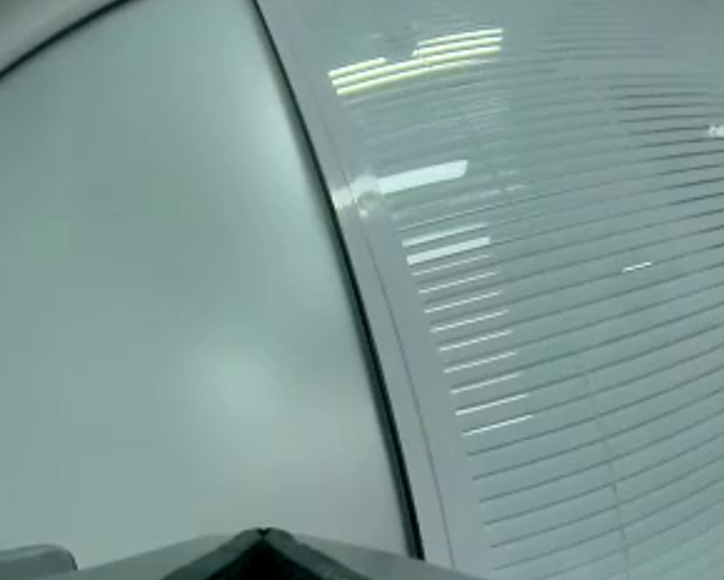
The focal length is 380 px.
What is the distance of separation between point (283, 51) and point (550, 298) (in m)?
0.497

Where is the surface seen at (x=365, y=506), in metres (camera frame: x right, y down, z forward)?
(0.011, 0.204, 0.329)

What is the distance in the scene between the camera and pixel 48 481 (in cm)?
32.4

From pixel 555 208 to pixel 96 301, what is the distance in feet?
1.872

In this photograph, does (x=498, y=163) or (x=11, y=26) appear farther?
(x=11, y=26)

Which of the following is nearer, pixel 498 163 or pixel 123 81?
pixel 498 163

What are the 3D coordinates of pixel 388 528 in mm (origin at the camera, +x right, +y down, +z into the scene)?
(34, 223, 321)

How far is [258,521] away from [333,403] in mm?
142

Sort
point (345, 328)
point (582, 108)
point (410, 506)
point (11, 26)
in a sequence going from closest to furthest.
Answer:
point (410, 506) < point (345, 328) < point (582, 108) < point (11, 26)

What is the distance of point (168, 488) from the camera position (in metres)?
0.329

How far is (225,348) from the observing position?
38.6 cm

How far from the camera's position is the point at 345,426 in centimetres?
35.7

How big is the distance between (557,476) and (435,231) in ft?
0.879

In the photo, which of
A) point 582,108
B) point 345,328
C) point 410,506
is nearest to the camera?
point 410,506

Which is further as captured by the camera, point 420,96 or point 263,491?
point 420,96

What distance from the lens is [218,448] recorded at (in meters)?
0.347

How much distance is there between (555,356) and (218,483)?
36.1 centimetres

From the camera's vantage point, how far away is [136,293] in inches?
16.29

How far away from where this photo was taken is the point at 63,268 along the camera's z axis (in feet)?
1.425

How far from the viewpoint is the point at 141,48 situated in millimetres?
612

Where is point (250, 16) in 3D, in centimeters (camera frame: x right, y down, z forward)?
(-17.7, -51.3, 61.0)

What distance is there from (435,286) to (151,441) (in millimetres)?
348

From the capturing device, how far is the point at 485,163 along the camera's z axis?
0.445 meters
